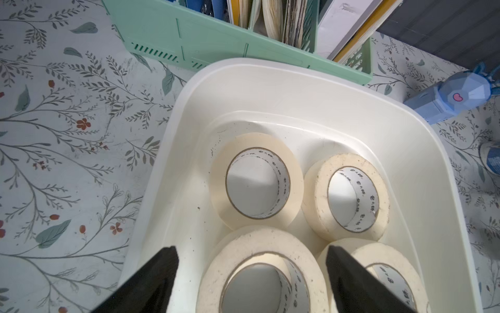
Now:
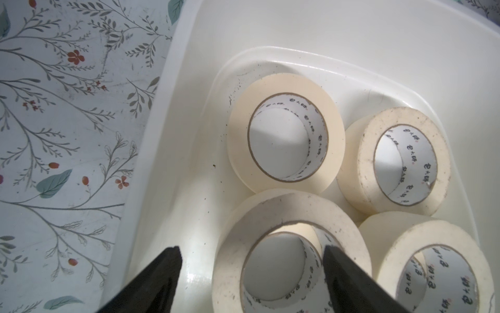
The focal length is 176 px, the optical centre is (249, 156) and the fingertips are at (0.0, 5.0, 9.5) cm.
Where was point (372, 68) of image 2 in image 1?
[321, 123]
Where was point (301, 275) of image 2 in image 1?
[278, 304]
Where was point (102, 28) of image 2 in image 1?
[108, 100]
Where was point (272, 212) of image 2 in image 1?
[243, 246]
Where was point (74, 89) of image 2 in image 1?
[80, 149]
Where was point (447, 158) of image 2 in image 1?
[385, 191]
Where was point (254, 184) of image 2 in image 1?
[232, 222]
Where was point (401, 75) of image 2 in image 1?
[343, 127]
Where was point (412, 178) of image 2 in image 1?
[364, 208]
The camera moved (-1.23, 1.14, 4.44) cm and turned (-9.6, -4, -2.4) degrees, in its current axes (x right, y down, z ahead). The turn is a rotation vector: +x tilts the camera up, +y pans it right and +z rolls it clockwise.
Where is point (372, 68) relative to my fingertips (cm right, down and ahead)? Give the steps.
Match in image 1: (321, 123)
Lens distortion: small
Without the rotation = (321, 123) rotated by (9.6, 4, 2.4) degrees = (342, 93)
Shift in x = 342 - 372 = -30 px
Pixels from centre = 342 - 249 = 93 px
Depth = (focal length * move right - pixels from centre * move ahead) / shift = (176 * (-1.23) - 93 * 4.44) / (-30) = (-216.48 - 412.92) / (-30) = -629.4 / (-30) = 21.0 cm
Right of the camera ~ 14.8 cm
Down from the camera ~ -9.9 cm
Offset = (right, down, depth) - fingertips = (14.8, -9.9, 21.0) - (0.0, 5.0, 9.5) = (14.8, -14.9, 11.5) cm
Between the fingers? no
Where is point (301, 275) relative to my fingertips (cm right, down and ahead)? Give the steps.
Match in image 1: (278, 304)
Lens distortion: small
Without the rotation = (278, 304) rotated by (9.6, 4, 2.4) degrees = (282, 262)
Shift in x = 282 - 301 = -19 px
Pixels from centre = 282 - 249 = 33 px
Depth = (focal length * move right - pixels from centre * move ahead) / shift = (176 * (-1.23) - 33 * 4.44) / (-19) = (-216.48 - 146.52) / (-19) = -363 / (-19) = 19.1 cm
Right of the camera ~ 5.6 cm
Down from the camera ~ 12.1 cm
Offset = (right, down, depth) - fingertips = (5.6, 12.1, 19.1) - (0.0, 5.0, 9.5) = (5.6, 7.1, 9.6) cm
Between the fingers? no
